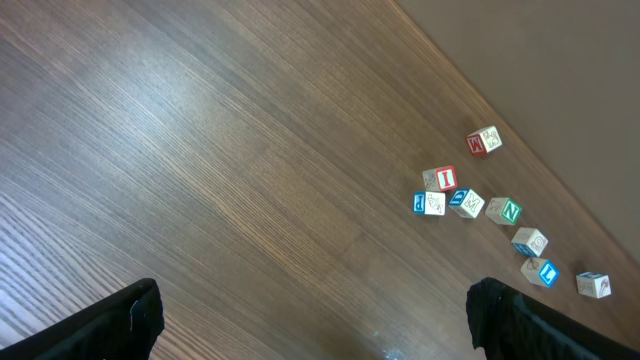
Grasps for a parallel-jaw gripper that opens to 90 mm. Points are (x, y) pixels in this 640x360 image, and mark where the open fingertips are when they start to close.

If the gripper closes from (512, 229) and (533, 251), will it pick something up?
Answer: Yes

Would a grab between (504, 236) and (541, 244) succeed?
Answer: Yes

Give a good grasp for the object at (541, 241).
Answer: [[513, 261], [535, 223]]

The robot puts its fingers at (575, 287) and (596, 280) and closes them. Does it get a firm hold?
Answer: Yes

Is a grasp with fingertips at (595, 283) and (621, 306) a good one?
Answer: No

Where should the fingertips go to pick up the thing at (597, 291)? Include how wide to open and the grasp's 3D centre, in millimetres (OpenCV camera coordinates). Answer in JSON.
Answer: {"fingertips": [[569, 282], [599, 271]], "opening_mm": 67, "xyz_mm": [427, 155, 520]}

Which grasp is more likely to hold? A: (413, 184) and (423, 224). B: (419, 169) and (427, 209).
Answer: A

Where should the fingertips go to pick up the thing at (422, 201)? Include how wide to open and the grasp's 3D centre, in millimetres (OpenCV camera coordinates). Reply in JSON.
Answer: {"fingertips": [[413, 181], [437, 222]], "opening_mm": 68, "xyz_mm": [145, 30, 452]}

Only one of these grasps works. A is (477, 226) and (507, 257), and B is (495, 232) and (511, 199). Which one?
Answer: B

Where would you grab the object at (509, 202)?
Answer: [[496, 191], [497, 230]]

